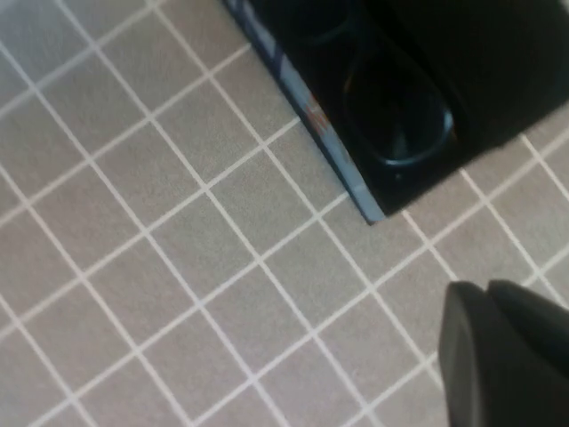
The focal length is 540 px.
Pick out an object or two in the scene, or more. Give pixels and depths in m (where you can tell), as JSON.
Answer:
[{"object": "case", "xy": [302, 101], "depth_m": 0.280}, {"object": "glasses", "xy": [396, 116]}]

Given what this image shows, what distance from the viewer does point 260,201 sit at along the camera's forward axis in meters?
0.291

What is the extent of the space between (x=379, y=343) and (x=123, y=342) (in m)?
0.135

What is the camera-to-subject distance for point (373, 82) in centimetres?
26.2

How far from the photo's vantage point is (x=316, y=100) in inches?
10.32

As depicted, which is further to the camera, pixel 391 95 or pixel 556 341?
pixel 391 95

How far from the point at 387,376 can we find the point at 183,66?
0.200 m

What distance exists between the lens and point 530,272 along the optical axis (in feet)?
0.969

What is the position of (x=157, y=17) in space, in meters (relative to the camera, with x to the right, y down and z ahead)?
(-0.069, -0.114, 0.298)

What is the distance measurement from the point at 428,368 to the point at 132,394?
6.13 inches

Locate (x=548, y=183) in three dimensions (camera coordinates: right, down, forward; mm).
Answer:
(146, -23, 300)

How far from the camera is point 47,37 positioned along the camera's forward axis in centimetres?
29.2

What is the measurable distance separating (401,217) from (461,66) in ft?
0.269

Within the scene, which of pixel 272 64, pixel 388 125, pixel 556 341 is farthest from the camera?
pixel 272 64

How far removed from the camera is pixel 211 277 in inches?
11.28

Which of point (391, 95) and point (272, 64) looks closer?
point (391, 95)

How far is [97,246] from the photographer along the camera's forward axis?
0.934 ft

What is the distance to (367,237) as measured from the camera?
29.3cm
